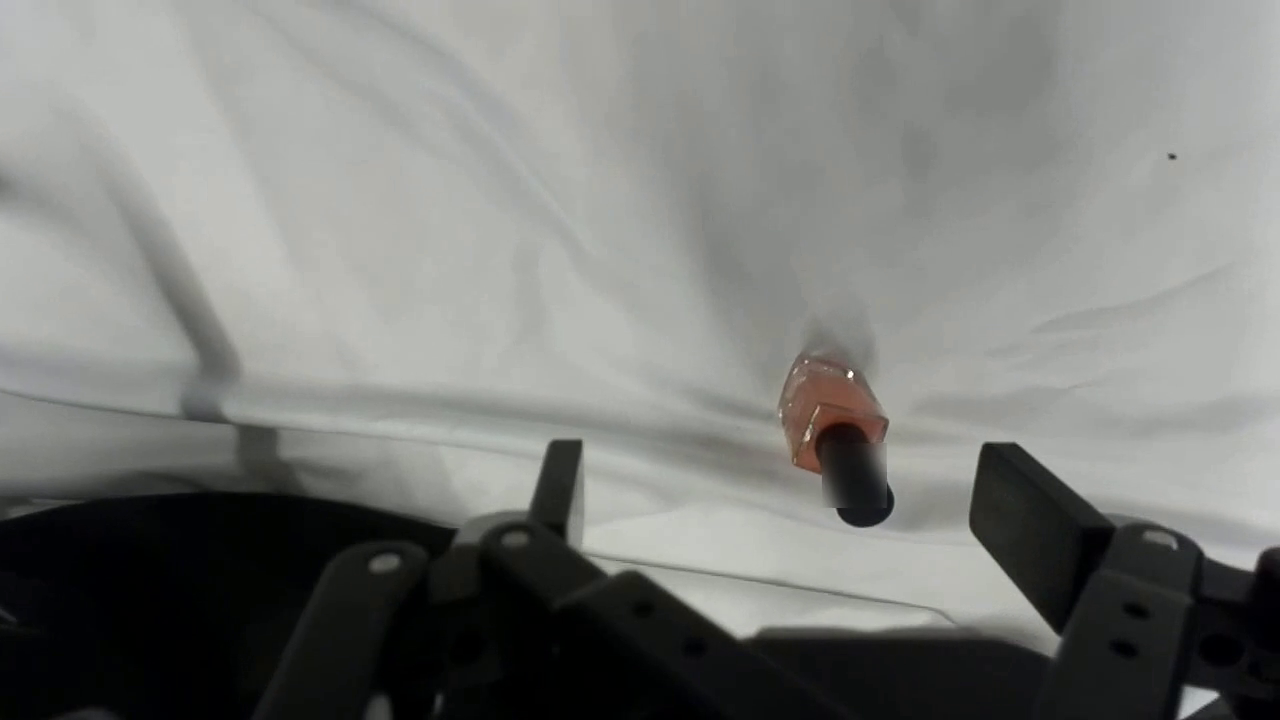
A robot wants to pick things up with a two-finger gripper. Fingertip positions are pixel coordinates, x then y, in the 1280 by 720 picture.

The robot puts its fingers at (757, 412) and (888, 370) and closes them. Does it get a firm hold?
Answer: No

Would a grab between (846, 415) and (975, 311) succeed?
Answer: No

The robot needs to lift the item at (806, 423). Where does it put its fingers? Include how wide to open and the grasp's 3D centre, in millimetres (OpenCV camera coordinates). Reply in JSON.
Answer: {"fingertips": [[783, 473], [909, 429]], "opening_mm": 43, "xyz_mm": [67, 29, 245]}

